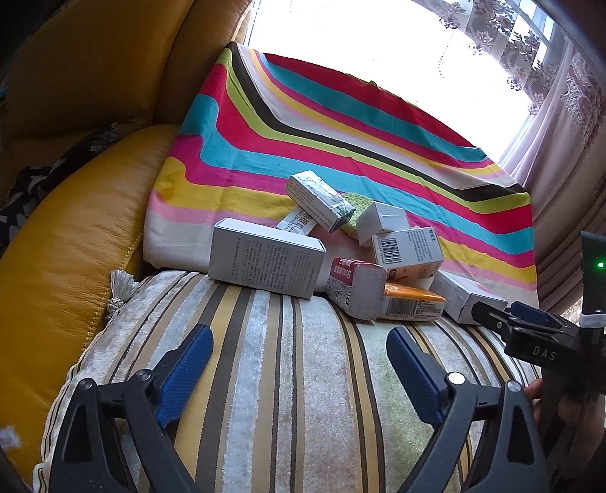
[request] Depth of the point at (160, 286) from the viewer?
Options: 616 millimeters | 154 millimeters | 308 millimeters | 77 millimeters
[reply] 154 millimeters
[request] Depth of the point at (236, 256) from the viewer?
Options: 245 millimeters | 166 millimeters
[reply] 166 millimeters
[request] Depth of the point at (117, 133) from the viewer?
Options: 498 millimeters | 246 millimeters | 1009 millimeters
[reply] 246 millimeters
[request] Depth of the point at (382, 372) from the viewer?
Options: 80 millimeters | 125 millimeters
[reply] 125 millimeters
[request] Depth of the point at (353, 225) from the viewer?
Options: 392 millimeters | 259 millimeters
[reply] 259 millimeters
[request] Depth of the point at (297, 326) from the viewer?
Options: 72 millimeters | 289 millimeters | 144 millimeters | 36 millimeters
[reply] 144 millimeters
